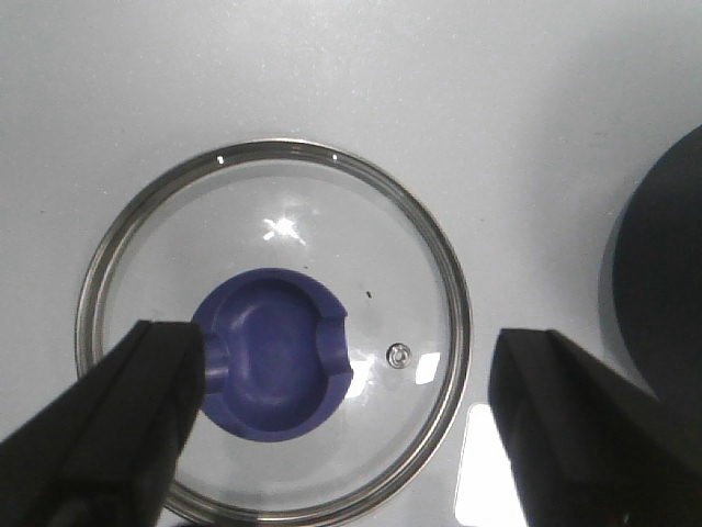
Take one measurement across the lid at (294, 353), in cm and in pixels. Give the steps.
Real size ~ 17.7 cm
Endpoints: (172, 170), (390, 496)
Size in the image = sqrt((390 - 172)**2 + (496 - 170)**2) = 392 px
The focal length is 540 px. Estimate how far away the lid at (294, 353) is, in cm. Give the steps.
Distance from the camera = focal length * real size / size in the image = 540 * 17.7 / 392 = 24.4 cm
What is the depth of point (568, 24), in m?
0.264
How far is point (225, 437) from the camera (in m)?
0.246
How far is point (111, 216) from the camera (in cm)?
24.8
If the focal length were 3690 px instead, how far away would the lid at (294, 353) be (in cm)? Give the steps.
Distance from the camera = focal length * real size / size in the image = 3690 * 17.7 / 392 = 166.6 cm
